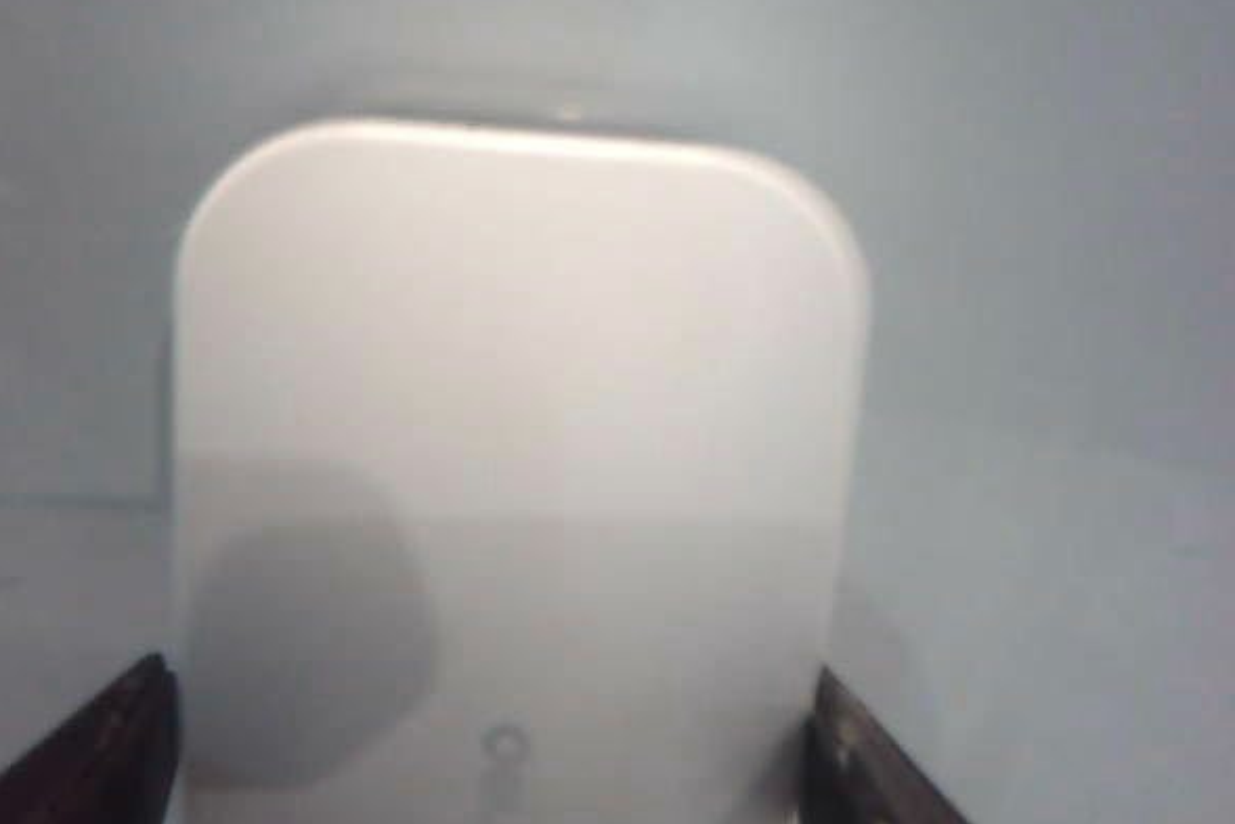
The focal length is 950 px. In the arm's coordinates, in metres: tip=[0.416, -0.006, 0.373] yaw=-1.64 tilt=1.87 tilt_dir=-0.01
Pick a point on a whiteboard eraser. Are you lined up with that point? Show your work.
Whiteboard eraser: pixel (525, 474)
Where the gripper would land if it went straight down: (486, 693)
Offset right in the image ≈ -0.001 m
Offset up in the image ≈ 0.000 m
Image right, in the arm's axes = (cos(yaw), sin(yaw)) = (cos(-1.64), sin(-1.64)) = (-0.069, -0.998)
Image up, in the arm's axes = (-sin(yaw), cos(yaw)) = (0.998, -0.069)
Move = offset right · image right + offset up · image up = -0.001 · (-0.069, -0.998) + 0.000 · (0.998, -0.069) = (0.000, 0.001) m
New position = tip + move = (0.416, -0.006) + (0.000, 0.001) = (0.416, -0.005) m
Distance to move = √(0.000² + 0.001²) = 0.001 m
Lined up (within 0.02 m)? 0.001 < 0.02, so yes
